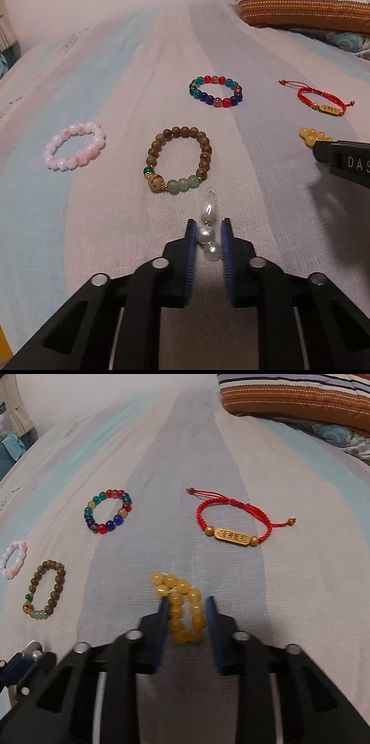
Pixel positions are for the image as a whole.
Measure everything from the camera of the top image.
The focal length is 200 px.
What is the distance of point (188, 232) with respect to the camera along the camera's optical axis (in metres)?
0.109

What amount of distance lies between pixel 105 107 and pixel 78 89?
12.6cm

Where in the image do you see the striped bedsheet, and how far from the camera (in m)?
(87,258), 0.118 m

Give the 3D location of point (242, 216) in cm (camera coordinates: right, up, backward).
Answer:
(3.7, -2.0, -12.4)

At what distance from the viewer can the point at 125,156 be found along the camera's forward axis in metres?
0.163

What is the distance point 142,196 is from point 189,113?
0.101 meters

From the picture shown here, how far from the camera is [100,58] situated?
0.378m

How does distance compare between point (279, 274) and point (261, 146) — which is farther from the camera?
point (261, 146)

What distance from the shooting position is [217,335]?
8.6 cm

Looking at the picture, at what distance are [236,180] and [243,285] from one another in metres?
0.085

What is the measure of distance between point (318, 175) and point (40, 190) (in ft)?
0.817

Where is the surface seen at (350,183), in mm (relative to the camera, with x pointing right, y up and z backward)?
(140, 0, -125)

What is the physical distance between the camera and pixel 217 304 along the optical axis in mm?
96

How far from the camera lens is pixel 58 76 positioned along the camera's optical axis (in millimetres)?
369

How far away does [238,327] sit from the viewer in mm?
87

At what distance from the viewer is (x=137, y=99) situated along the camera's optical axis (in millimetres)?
218

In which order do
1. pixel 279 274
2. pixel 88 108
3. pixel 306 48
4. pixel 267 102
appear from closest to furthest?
pixel 279 274, pixel 267 102, pixel 88 108, pixel 306 48

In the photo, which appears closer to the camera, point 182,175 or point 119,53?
point 182,175
